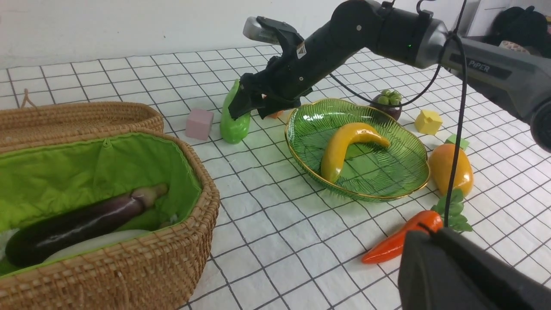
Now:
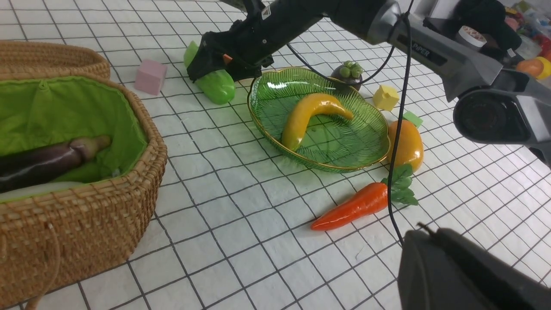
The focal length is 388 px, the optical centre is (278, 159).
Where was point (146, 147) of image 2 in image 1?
[201, 194]
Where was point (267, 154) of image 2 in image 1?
[312, 188]
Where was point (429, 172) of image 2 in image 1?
[481, 196]
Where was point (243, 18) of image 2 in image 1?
[278, 56]
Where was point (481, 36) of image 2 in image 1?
[524, 49]
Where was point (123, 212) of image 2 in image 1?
[183, 257]
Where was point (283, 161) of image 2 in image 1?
[328, 194]
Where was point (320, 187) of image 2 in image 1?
[368, 218]
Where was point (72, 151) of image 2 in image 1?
[134, 201]
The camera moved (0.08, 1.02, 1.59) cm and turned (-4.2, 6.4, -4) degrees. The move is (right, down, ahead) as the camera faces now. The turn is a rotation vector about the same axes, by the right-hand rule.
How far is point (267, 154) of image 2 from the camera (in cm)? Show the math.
Match in image 1: (312, 188)
Lens distortion: small
With the camera's turn undone = (312, 188) rotated by (4.2, -6.4, 4) degrees = (267, 160)
Disparity in y = 160 - 154 = 6 px, too small to triangulate
Depth by eye ≈ 59.8 cm
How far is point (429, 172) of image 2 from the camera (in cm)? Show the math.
Match in image 1: (481, 196)
Lens distortion: small
With the camera's turn undone = (481, 196) rotated by (4.2, -6.4, 4) degrees = (426, 178)
Disparity in y = 178 - 172 = 6 px, too small to triangulate
Depth by eye ≈ 71.4 cm
